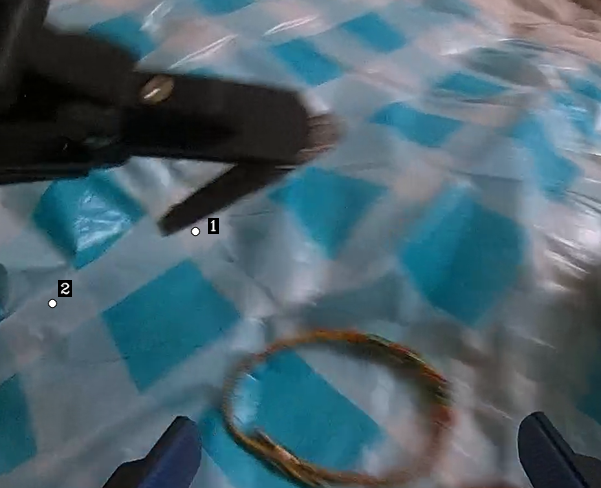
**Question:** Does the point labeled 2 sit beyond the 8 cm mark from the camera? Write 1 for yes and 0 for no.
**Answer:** 1

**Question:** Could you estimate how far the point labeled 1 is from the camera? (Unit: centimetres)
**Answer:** 21.2

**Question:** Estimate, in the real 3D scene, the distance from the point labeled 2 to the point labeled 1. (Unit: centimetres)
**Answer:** 8.8

